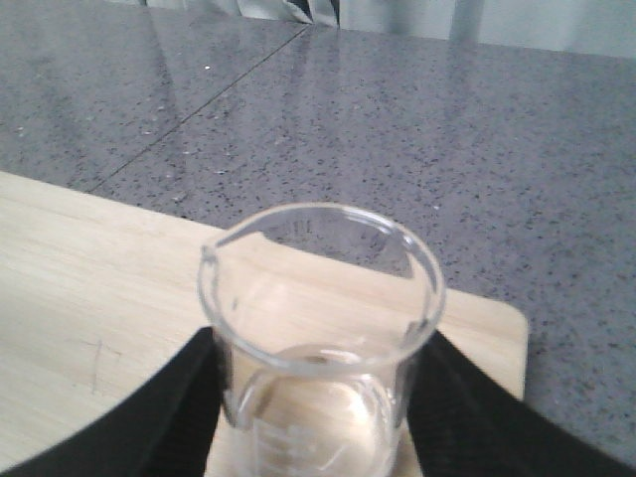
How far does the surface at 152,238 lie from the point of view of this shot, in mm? Approximately 199 mm.
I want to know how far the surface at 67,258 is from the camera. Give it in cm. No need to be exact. 19 cm.
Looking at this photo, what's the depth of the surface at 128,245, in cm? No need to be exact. It's about 20 cm away.
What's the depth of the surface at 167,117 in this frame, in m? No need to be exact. Somewhere near 0.33 m.
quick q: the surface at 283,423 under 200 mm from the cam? Yes
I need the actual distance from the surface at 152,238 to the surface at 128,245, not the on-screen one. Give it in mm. 9 mm or so.
